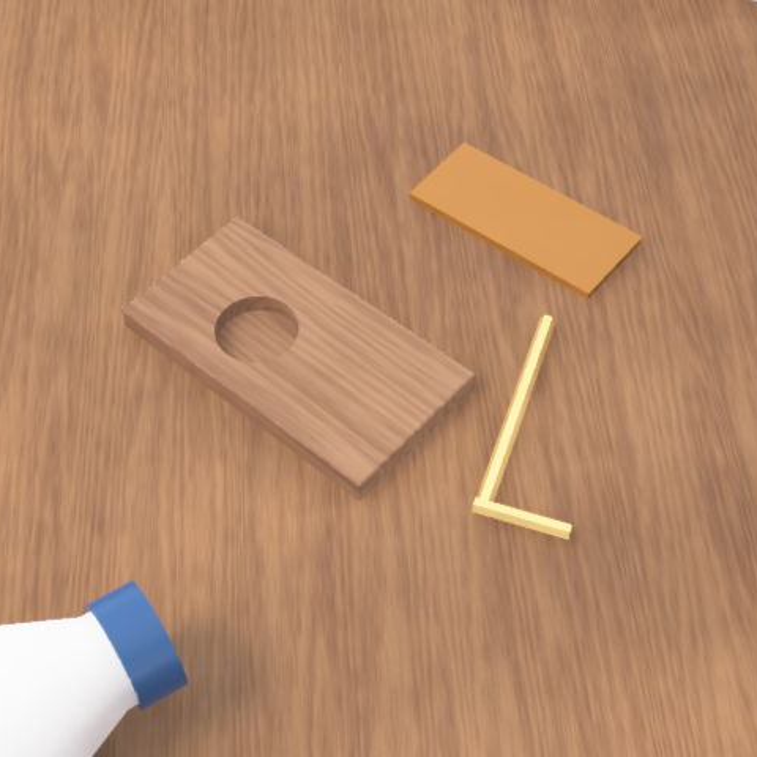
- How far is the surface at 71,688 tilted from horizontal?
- 39°
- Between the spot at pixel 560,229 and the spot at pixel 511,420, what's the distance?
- 7.9 cm
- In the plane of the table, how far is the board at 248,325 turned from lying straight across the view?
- 41°
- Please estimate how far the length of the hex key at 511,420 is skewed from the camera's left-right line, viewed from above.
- 71°
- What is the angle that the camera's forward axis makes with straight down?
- 36°
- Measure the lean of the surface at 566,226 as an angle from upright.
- 90°
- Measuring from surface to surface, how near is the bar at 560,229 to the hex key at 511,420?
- 1.5 cm
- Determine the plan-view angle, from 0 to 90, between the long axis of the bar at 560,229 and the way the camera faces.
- 51°
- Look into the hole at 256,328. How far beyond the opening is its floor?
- 0.7 cm
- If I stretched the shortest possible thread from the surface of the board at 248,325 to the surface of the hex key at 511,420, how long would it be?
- 1.2 cm
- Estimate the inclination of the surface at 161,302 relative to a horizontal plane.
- 0°
